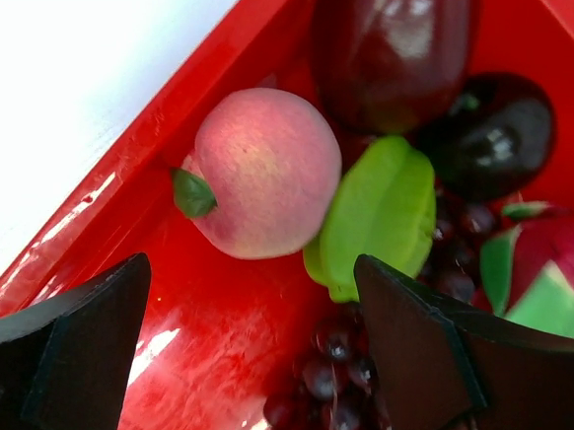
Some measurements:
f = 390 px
Looking at the gripper, is the red tray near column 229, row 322 off to its left or its right? Return JSON.

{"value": "left"}

How much does the wrist need to advance for the fingertips to be even with the red tray? [centimetres] Return JSON.

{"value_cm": 1.6}

